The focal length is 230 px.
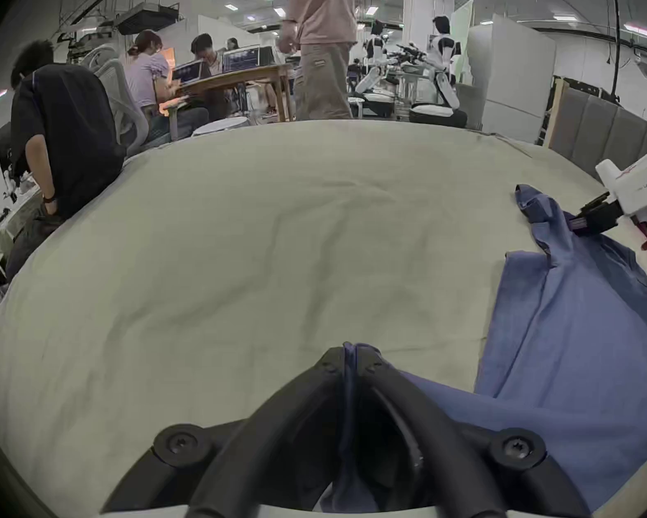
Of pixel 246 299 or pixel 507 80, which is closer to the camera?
pixel 246 299

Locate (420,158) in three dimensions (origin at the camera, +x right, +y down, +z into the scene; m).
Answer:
(0.196, -0.207, 0.427)

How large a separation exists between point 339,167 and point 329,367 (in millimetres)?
365

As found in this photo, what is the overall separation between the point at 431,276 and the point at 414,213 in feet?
0.35

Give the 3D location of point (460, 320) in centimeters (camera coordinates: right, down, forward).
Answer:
(10.9, 5.1, 16.3)

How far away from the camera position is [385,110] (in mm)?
2903

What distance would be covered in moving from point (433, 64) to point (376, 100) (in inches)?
45.11

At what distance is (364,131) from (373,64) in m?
3.10

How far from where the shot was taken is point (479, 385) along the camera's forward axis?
12.3 cm

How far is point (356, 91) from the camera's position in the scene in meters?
2.88

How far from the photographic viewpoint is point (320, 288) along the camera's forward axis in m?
0.20

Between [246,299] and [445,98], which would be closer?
[246,299]

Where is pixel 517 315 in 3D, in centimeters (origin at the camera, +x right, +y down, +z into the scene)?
(16.9, 5.2, 15.5)

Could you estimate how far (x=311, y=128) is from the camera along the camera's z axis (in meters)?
0.64

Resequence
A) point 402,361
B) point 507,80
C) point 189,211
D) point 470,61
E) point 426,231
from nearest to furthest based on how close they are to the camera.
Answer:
1. point 402,361
2. point 426,231
3. point 189,211
4. point 507,80
5. point 470,61

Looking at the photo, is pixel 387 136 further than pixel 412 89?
No

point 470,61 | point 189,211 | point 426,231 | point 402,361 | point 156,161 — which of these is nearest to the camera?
point 402,361

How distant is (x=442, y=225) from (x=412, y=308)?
133 millimetres

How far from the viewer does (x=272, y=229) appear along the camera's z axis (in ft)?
0.87

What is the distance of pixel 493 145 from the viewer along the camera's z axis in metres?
0.56

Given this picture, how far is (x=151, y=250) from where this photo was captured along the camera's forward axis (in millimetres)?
258

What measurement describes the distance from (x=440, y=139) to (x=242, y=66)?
1631 mm

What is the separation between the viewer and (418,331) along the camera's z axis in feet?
0.53
